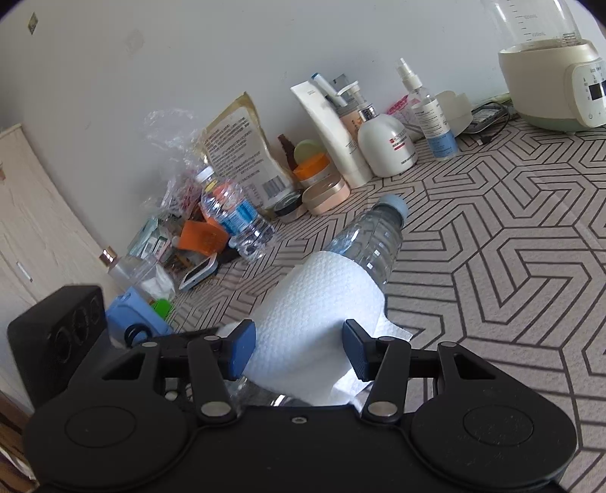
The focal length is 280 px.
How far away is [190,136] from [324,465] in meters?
0.532

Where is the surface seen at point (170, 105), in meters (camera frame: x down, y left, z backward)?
(-0.380, 0.305, -0.549)

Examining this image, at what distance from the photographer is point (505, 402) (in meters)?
0.049

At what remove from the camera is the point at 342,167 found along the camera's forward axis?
1.313 feet

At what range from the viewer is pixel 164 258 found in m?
0.613

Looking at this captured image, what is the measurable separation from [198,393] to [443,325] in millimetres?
152

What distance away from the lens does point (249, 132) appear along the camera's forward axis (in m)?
0.449

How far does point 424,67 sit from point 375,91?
11.1cm

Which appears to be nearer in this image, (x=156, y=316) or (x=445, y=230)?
(x=445, y=230)

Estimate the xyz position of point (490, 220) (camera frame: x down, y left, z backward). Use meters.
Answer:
(-0.036, -0.161, -0.194)

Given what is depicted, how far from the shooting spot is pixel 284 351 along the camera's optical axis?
12.7cm

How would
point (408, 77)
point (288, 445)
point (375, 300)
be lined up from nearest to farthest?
point (288, 445) → point (375, 300) → point (408, 77)

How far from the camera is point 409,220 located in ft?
0.883

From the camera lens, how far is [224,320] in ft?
1.136

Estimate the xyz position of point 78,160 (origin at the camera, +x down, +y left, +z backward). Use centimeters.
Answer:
(-35.4, 75.4, -70.7)

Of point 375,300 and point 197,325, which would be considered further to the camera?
point 197,325

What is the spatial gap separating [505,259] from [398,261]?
96 mm

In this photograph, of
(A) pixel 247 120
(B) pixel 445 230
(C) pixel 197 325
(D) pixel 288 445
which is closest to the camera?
(D) pixel 288 445

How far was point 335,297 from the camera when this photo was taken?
138mm

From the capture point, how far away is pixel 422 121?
0.968 feet

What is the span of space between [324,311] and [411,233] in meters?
0.159

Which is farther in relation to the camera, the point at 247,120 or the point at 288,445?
the point at 247,120

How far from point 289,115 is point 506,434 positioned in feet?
1.924
